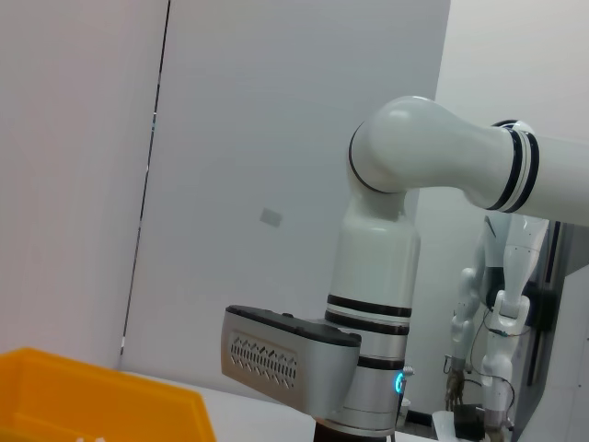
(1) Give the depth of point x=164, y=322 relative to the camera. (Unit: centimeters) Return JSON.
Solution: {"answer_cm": 84.7}
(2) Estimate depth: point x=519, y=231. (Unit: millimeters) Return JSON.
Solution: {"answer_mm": 1848}
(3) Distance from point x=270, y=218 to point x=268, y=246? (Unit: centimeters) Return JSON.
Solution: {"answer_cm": 4.1}
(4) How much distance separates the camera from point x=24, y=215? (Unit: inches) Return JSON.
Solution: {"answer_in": 23.0}
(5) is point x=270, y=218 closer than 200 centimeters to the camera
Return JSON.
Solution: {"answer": true}
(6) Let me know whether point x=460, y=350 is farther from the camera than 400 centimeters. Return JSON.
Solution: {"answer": false}
